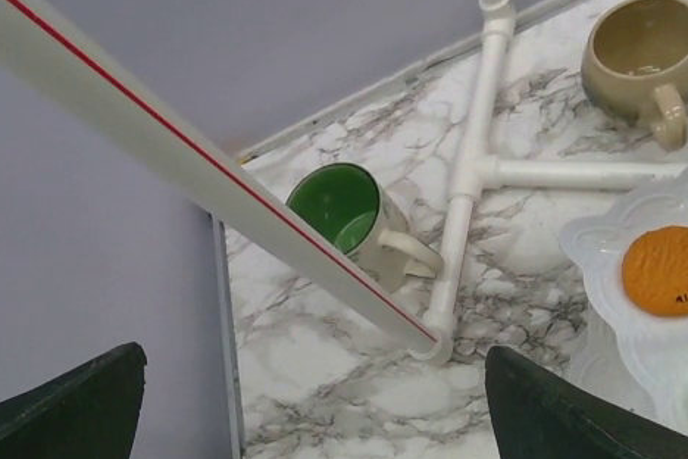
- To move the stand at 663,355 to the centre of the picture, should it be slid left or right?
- Left.
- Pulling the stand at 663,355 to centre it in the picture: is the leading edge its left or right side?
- Left.
